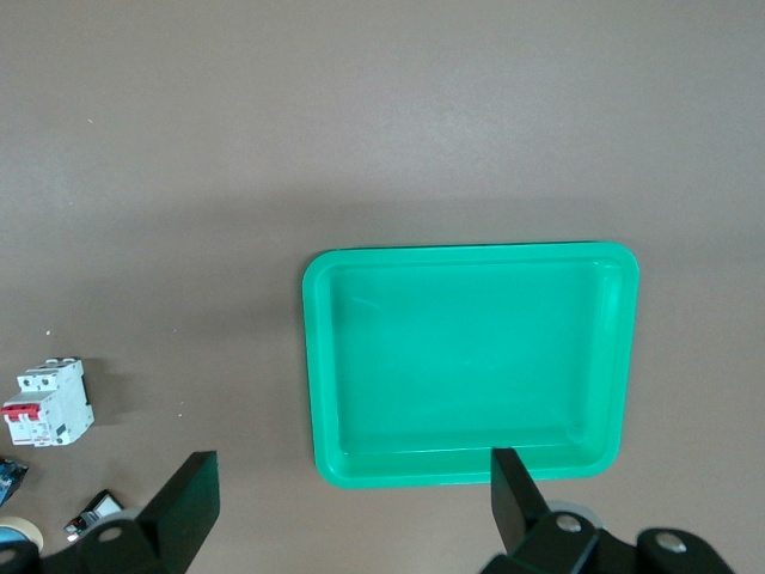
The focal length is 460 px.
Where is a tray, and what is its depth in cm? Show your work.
Position in the image: (450, 353)
Endpoints: (309, 370), (628, 359)
Size in pixels = √((628 - 309)² + (370 - 359)²) = 319 px
Actual size ≈ 33.3 cm
Distance from the camera = focal length · actual size / size in pixels = 460 · 33.3 / 319 = 48.0 cm
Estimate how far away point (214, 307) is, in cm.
47.4
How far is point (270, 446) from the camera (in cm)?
51.7
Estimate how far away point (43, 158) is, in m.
0.43
